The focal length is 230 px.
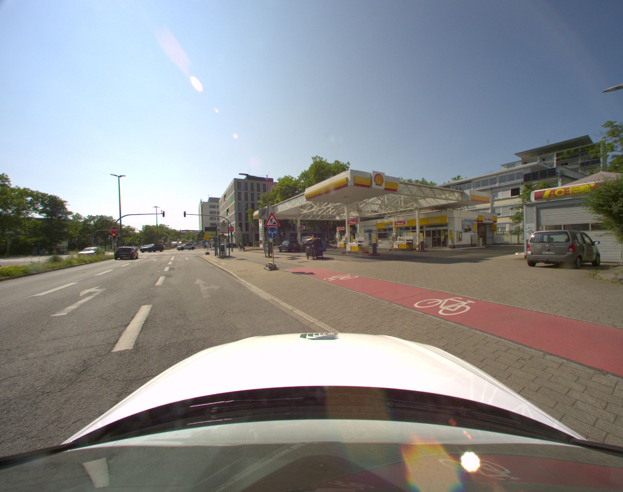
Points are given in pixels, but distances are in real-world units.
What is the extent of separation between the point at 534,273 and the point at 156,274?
17.0 meters

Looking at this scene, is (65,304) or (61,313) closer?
(61,313)

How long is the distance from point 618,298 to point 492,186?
44546 mm

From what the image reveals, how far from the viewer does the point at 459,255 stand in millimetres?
18054

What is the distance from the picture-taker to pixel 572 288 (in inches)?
228

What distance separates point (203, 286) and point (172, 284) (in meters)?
1.64

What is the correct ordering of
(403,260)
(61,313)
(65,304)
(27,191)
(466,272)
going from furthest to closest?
1. (27,191)
2. (403,260)
3. (466,272)
4. (65,304)
5. (61,313)

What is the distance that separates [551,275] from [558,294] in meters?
3.17

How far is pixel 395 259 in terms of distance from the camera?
15.9m

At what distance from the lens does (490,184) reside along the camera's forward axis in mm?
40750

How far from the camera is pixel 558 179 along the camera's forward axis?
32.4m

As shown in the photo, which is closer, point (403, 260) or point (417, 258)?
point (403, 260)

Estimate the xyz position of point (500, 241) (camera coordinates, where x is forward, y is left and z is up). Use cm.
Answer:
(3056, -2421, 38)

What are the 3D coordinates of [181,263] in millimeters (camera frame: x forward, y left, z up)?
(20516, 11801, -1632)

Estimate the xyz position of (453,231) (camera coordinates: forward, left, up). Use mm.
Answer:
(25964, -15298, 1482)

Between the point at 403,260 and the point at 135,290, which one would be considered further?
the point at 403,260

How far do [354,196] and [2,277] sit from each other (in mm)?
20697

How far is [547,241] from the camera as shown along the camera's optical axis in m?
10.9

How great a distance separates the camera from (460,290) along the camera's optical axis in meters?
6.16

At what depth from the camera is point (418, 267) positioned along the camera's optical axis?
34.4 ft

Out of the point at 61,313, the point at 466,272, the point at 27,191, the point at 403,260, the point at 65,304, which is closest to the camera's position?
the point at 61,313

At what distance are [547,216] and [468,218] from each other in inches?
581

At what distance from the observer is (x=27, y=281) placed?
10.6 metres
